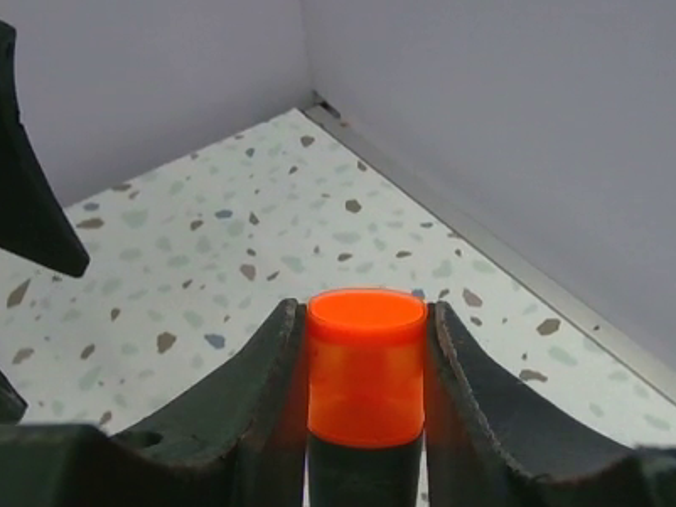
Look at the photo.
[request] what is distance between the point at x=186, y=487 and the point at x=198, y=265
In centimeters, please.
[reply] 52.7cm
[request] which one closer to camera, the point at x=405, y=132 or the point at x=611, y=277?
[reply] the point at x=611, y=277
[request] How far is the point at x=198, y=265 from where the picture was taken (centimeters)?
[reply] 56.5cm
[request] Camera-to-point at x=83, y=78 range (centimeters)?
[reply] 61.5cm
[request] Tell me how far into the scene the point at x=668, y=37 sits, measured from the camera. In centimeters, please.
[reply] 35.8cm
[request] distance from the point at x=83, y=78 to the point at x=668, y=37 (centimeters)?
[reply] 49.3cm
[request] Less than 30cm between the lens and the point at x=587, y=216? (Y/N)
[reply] N
